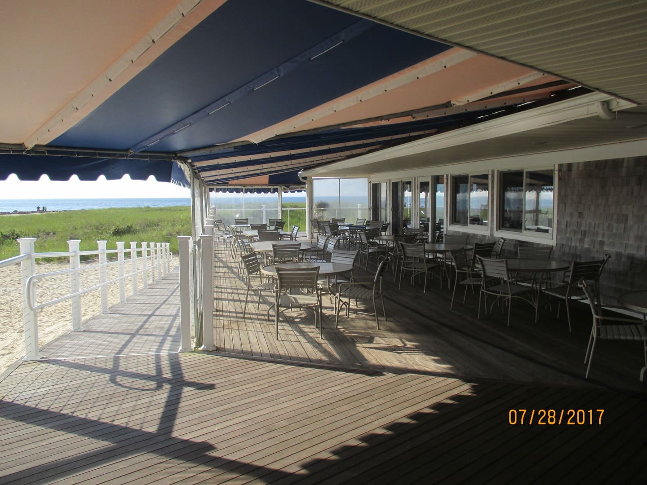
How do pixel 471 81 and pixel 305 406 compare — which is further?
pixel 471 81

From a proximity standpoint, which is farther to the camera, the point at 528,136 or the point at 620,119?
the point at 528,136

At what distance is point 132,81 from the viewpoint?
8.75 ft

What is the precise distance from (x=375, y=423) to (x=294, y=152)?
22.2ft

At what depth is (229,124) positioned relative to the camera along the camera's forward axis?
439 centimetres

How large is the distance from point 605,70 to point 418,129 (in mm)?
4467

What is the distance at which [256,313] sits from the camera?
230 inches

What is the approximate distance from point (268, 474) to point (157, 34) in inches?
91.8

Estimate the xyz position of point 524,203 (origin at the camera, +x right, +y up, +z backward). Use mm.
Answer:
(3811, 737, -7934)

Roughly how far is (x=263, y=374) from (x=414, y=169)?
9742 millimetres

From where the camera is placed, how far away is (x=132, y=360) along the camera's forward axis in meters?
3.95

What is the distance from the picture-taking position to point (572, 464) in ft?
7.81

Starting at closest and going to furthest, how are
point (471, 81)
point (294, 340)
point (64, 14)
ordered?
1. point (64, 14)
2. point (471, 81)
3. point (294, 340)

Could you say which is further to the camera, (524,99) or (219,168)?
(219,168)

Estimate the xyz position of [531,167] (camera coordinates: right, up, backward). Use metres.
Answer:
(3.79, 1.37, -7.62)

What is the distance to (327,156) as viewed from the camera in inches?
419

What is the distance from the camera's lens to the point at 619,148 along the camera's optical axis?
19.1 ft

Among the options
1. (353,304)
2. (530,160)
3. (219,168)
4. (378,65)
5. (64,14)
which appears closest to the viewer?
(64,14)

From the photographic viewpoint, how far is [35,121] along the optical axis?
3.41 meters

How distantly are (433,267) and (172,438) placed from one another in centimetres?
511

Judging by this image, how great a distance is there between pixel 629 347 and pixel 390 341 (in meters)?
2.39

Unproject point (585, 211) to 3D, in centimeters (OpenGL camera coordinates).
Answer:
(402, 48, -642)

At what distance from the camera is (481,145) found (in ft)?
20.9
